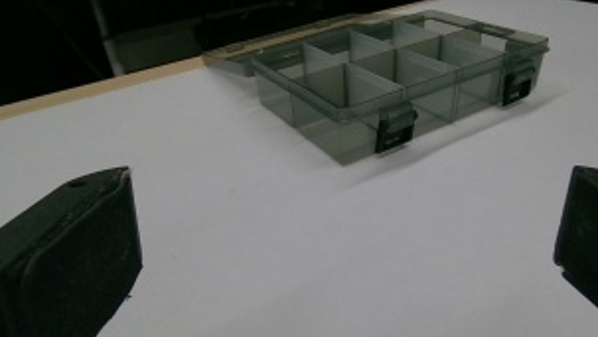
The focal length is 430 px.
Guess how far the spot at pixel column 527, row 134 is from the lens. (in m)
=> That's 0.288 metres.
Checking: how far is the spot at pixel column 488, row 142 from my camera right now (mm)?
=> 283 millimetres.
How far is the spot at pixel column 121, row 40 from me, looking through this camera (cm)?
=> 154.4 centimetres from the camera.
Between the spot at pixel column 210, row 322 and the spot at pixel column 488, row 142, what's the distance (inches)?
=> 8.3 inches or so.
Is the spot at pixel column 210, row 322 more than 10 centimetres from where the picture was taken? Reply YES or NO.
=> YES.
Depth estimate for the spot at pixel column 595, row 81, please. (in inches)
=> The spot at pixel column 595, row 81 sits about 13.8 inches away.
